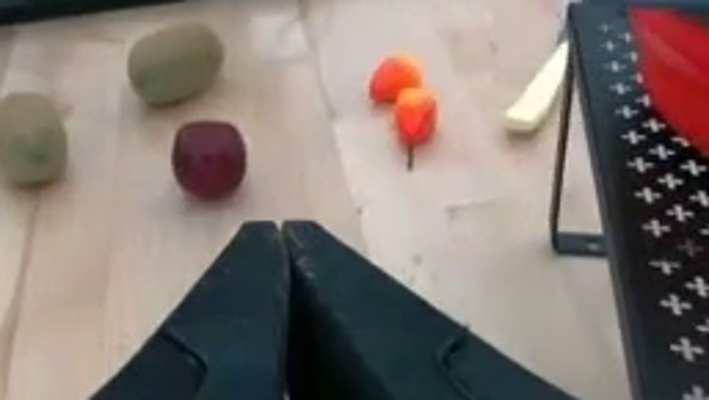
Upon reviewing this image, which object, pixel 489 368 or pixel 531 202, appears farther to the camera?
pixel 531 202

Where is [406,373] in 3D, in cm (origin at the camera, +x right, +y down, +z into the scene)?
(0.3, 1.3, 7.0)

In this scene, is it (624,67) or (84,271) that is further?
(84,271)

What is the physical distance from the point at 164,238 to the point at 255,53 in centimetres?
20.9

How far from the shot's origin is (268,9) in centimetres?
71.8

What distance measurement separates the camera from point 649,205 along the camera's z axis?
30.4 centimetres

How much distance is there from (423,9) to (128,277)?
13.47 inches

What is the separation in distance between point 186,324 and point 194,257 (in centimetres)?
42.2

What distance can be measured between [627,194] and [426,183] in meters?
0.23

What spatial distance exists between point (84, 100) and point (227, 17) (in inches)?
5.88

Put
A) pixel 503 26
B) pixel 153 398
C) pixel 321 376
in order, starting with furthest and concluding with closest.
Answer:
pixel 503 26 → pixel 321 376 → pixel 153 398

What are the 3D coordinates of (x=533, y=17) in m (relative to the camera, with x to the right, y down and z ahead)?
(0.130, -0.137, 0.686)

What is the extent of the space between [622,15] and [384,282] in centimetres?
34.2

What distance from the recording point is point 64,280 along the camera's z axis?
479mm

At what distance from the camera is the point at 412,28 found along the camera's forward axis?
68.1 centimetres

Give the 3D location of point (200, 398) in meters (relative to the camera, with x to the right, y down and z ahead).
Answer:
(-0.011, 0.014, 0.063)

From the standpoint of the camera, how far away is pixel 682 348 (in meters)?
0.26

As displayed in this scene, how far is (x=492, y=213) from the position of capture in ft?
1.69

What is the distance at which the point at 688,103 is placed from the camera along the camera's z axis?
11.76 inches

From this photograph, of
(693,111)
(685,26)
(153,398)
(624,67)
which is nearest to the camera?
(153,398)

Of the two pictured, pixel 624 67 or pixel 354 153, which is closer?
pixel 624 67

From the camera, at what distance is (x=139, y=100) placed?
24.30 inches

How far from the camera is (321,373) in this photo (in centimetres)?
8.4
